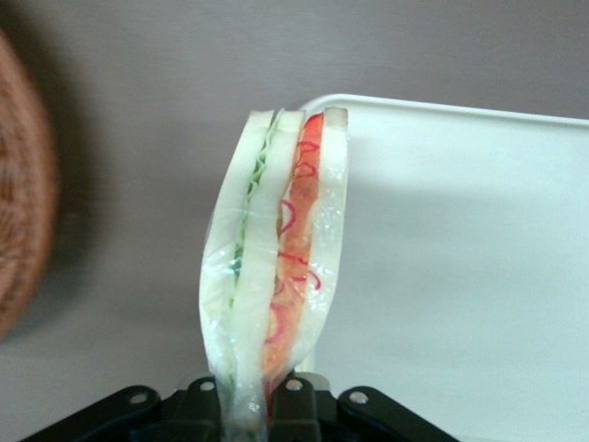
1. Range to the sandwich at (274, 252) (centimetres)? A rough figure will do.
12 cm
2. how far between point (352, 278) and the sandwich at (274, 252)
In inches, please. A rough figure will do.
6 in
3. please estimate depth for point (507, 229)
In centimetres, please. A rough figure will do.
26 cm
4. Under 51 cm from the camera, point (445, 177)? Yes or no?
Yes
